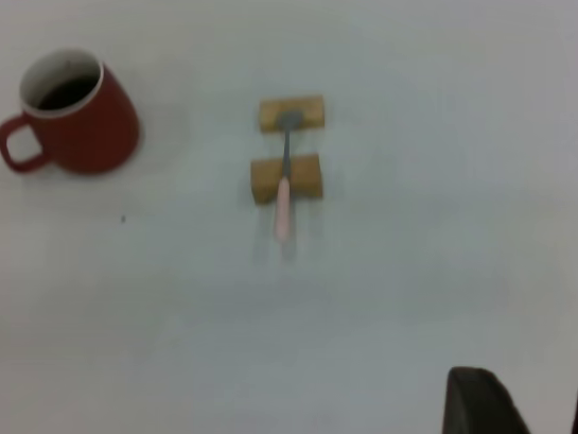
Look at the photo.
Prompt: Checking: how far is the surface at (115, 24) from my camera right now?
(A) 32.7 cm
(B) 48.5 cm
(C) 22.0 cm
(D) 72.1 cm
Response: (D)

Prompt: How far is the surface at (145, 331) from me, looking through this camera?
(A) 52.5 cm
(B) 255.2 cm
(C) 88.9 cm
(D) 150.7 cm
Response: (A)

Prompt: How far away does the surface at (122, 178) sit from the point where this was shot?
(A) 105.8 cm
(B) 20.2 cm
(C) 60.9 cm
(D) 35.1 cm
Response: (C)

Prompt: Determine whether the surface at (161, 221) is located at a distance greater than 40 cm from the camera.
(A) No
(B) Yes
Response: (B)

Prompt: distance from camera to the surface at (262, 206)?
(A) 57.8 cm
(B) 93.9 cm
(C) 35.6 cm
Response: (A)

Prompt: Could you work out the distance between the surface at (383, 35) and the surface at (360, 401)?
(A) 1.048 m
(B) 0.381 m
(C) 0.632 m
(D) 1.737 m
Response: (B)

